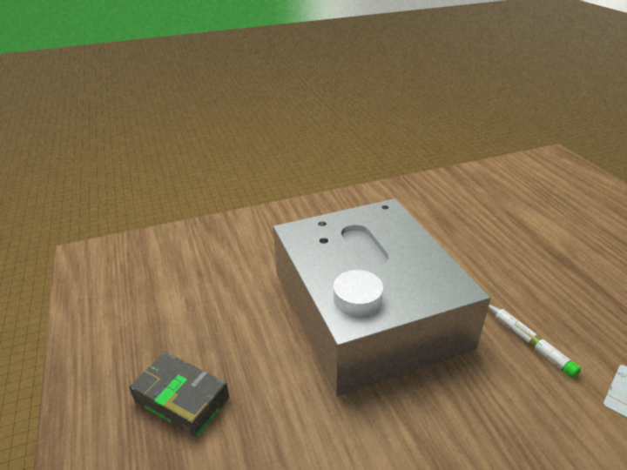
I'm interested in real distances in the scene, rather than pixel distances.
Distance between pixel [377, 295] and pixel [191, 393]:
16.9 cm
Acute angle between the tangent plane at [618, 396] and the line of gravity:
90 deg
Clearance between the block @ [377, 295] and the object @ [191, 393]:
8.4 cm
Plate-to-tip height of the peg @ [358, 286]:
1.5 cm
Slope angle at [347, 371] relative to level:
90 deg
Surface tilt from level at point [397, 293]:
0 deg
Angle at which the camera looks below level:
37 deg
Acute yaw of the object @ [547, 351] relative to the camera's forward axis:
32 deg
